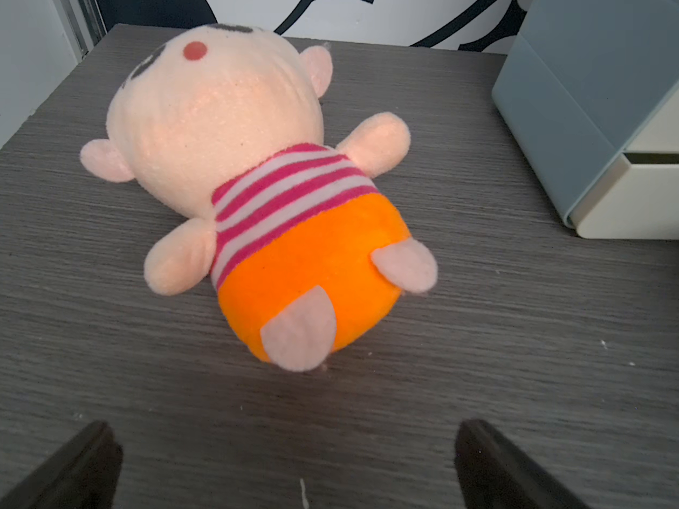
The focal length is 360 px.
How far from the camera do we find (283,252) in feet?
0.436

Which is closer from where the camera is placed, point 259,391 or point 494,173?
point 259,391

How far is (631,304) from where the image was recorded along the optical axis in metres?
0.224

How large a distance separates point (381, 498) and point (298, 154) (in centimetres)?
13.4

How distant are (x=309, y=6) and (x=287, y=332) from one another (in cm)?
37.8

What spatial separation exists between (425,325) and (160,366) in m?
0.132

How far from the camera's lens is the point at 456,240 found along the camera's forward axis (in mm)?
233

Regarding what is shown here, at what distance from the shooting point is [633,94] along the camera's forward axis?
0.200 metres

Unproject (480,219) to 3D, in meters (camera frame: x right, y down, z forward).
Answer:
(0.086, -0.021, 0.247)

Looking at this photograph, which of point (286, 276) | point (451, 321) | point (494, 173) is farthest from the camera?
point (494, 173)

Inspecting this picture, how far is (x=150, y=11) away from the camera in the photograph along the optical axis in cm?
37.4

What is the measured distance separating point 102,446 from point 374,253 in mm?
101

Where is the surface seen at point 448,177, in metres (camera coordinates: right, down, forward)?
(0.073, -0.050, 0.267)

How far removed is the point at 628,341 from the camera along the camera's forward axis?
210 millimetres

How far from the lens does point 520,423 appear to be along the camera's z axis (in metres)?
0.176

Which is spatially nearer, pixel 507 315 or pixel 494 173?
pixel 507 315

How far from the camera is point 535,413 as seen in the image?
18.0 cm

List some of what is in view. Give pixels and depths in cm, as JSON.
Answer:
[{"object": "plush doll", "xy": [257, 190], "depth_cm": 14.6}, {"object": "drawer cabinet", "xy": [626, 94], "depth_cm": 20.4}]
